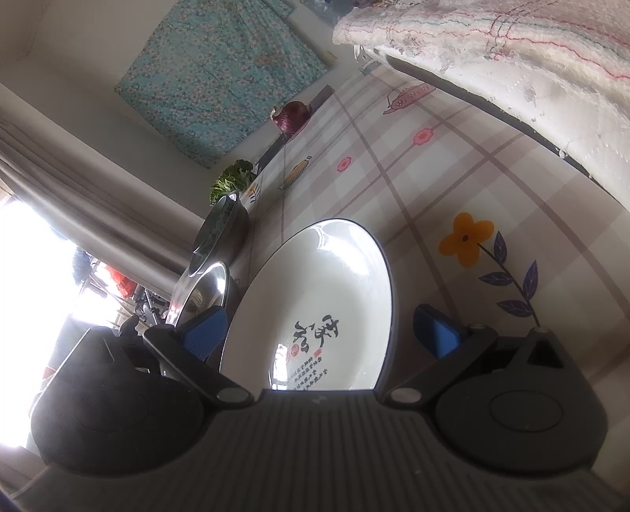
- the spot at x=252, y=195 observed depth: 57.2 cm
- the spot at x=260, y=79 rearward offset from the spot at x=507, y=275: 172.7 cm
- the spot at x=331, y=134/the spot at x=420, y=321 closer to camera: the spot at x=420, y=321
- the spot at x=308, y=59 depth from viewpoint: 178.0 cm
